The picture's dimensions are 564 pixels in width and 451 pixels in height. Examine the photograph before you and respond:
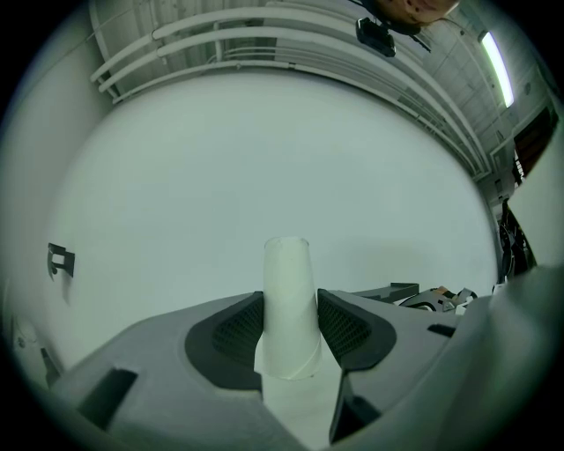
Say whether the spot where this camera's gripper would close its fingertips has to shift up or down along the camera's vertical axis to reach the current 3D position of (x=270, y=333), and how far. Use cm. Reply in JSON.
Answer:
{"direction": "down", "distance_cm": 4.0}

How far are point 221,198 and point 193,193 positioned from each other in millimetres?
87

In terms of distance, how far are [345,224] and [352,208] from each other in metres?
0.061

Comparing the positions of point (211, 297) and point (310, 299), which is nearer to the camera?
point (310, 299)

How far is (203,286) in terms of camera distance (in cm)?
24.3

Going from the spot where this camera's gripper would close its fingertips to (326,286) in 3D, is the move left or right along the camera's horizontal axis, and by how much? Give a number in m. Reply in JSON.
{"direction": "right", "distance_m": 0.084}

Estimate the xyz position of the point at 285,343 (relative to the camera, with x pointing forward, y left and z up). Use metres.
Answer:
(0.088, 0.000, -0.097)

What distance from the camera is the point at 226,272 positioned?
0.855 feet

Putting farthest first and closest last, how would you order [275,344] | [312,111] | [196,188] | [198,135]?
[312,111]
[198,135]
[196,188]
[275,344]

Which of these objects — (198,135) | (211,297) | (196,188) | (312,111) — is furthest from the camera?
(312,111)

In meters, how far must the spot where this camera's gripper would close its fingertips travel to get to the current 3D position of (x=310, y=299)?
0.019

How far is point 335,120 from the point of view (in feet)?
1.695

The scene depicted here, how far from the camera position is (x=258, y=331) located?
0.319ft

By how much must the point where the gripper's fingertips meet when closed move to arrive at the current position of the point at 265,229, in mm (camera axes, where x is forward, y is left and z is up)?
(192, 52, 44)

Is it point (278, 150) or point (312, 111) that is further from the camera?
point (312, 111)

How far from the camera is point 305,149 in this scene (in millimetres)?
409

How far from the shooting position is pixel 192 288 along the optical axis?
23.8 centimetres

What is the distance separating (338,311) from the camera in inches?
3.10

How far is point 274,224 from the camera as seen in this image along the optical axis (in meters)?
0.309

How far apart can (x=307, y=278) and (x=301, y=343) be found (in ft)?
0.187

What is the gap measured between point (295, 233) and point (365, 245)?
19.1cm

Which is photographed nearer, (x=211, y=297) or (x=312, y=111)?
(x=211, y=297)

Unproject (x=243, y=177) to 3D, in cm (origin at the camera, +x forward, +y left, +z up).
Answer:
(34.2, 11.2, 13.1)

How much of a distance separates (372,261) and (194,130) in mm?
746

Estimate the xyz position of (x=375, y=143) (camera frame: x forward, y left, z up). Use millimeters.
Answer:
(506, -436, 396)

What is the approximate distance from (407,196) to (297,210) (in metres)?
0.476

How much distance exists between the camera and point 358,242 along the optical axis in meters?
0.318
